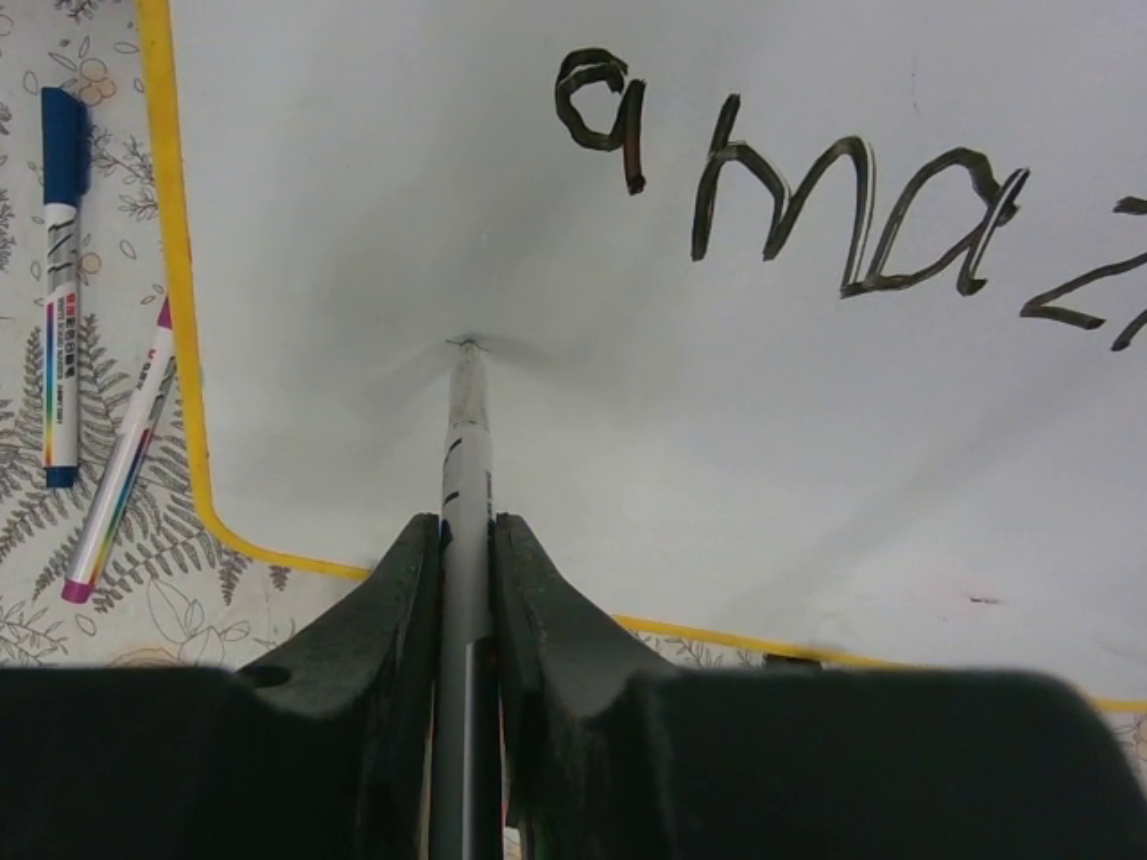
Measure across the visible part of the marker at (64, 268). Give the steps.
Real size ≈ 14.1 cm
Edge pixels: (64, 90), (64, 488)
Apparent size = 488 − 90 = 398 px
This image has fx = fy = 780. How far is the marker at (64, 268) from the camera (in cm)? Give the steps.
Depth = focal length × real size ÷ apparent size = 780 × 14.1 ÷ 398 = 27.6 cm
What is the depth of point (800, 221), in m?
0.154
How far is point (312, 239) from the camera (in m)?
0.166
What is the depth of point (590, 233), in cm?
16.0
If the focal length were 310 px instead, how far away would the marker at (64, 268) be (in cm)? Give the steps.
Depth = focal length × real size ÷ apparent size = 310 × 14.1 ÷ 398 = 11.0 cm
